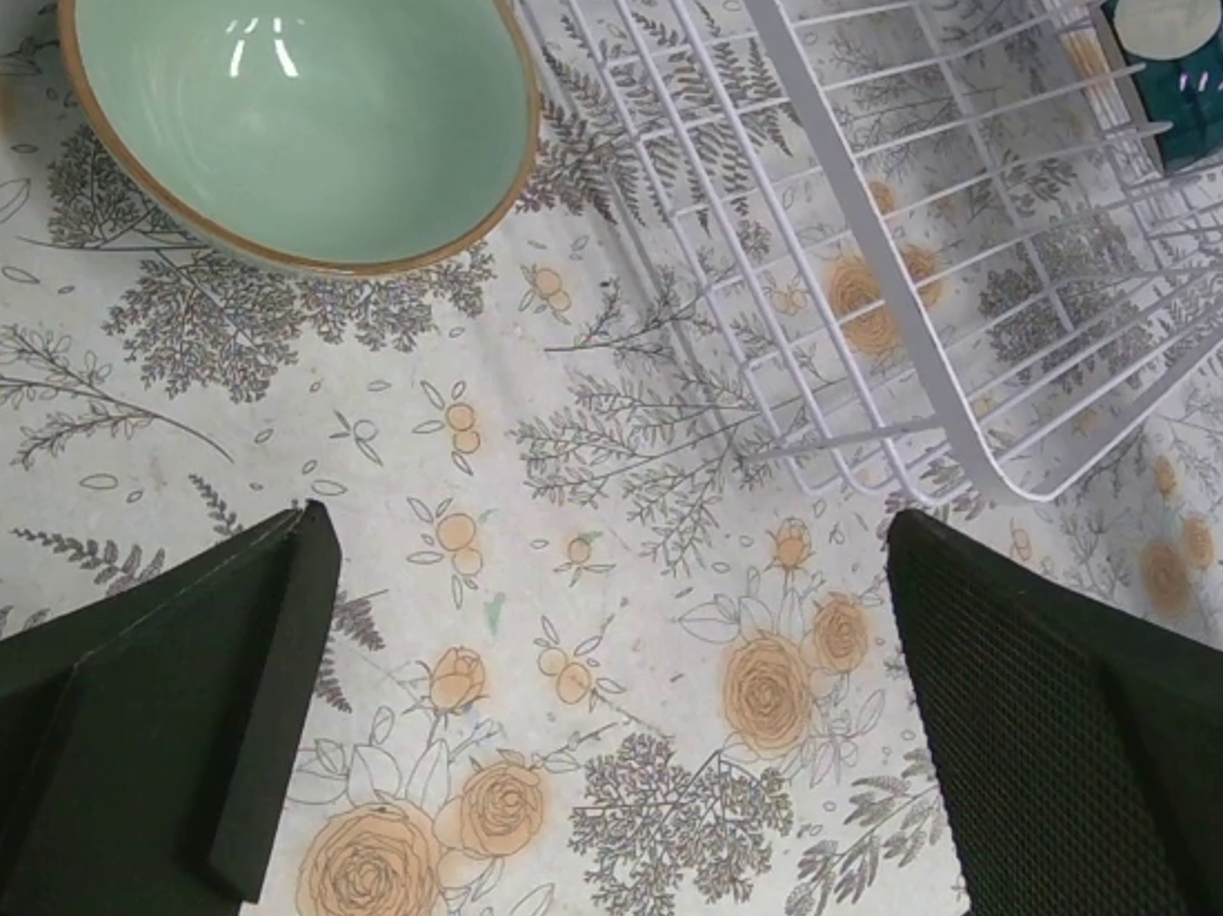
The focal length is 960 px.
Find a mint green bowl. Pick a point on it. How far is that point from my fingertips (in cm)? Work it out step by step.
Where the fingertips would meet: at (604, 520), depth ≈ 14.9 cm
Mint green bowl: at (296, 54), depth ≈ 30.3 cm
Forward = object depth - fingertip depth = 30.3 - 14.9 = 15.4 cm
Right of the fingertips ≈ -10.0 cm
Down from the fingertips ≈ -12.9 cm
Total distance = sqrt(forward^2 + right^2 + down^2) = sqrt(15.4^2 + (-10.0)^2 + (-12.9)^2) = 22.4 cm
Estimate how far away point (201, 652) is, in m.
0.101
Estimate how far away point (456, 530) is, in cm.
29.6
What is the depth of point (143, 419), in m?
0.259
